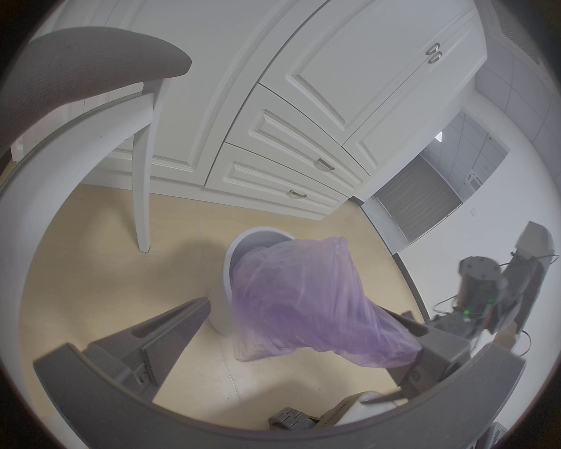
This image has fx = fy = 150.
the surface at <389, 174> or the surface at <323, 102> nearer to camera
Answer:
surface at <323, 102>
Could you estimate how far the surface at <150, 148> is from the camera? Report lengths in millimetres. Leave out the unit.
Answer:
171
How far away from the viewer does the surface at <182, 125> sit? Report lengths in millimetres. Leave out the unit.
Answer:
310
